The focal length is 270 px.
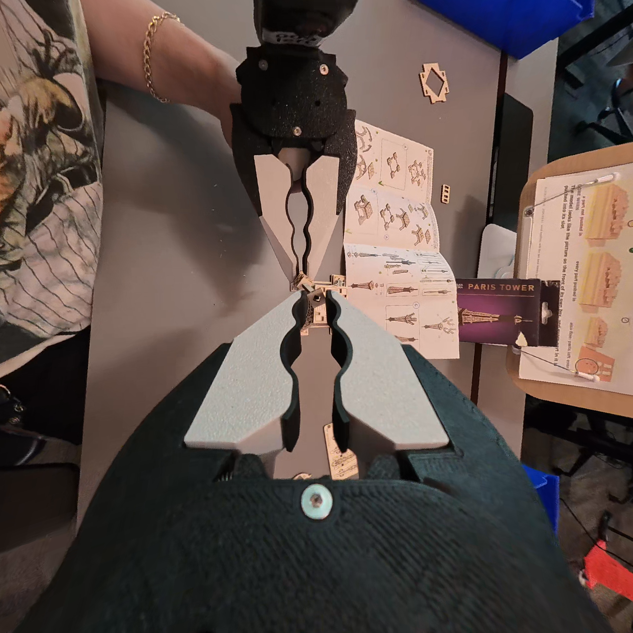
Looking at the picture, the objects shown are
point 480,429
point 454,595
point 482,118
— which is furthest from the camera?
point 482,118

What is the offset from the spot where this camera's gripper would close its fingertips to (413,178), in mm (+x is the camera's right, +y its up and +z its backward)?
(155, 207, -272)

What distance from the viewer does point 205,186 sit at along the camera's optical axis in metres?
0.30

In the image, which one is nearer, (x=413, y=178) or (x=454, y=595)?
(x=454, y=595)

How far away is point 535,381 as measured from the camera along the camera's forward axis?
384 millimetres

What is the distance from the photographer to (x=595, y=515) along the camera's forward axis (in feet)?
7.51

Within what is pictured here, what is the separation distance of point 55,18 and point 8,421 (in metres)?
0.37

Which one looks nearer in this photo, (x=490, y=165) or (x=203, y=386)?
(x=203, y=386)

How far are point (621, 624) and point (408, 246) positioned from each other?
4.82 meters

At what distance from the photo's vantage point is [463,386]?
49.5cm

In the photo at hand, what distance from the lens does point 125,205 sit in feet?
0.90

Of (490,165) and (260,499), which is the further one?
(490,165)

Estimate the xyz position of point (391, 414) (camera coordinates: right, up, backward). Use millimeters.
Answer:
(20, -26, -70)

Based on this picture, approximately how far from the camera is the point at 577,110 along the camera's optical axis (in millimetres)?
1898

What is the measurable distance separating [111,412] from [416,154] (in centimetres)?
53.9

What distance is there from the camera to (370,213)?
0.39 meters

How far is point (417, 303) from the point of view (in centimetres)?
38.7

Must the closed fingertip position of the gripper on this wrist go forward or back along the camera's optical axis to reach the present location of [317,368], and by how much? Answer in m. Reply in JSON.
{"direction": "forward", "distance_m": 0.219}

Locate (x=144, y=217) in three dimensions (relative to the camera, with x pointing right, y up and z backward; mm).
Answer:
(-182, 105, -281)

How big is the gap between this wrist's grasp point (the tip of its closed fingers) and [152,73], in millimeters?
257

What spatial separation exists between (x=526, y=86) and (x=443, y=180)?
12.35 inches

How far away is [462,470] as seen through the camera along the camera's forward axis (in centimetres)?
5.8

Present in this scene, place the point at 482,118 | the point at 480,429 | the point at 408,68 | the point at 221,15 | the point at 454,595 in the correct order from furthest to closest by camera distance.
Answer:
1. the point at 482,118
2. the point at 408,68
3. the point at 221,15
4. the point at 480,429
5. the point at 454,595

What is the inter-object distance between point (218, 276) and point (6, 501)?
31.1 centimetres

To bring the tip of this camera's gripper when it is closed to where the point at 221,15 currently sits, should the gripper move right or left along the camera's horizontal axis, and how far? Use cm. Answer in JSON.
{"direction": "left", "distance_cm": 10.9}

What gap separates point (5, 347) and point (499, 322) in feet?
1.82

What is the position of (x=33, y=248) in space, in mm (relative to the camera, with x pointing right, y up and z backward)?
(-216, 52, -203)
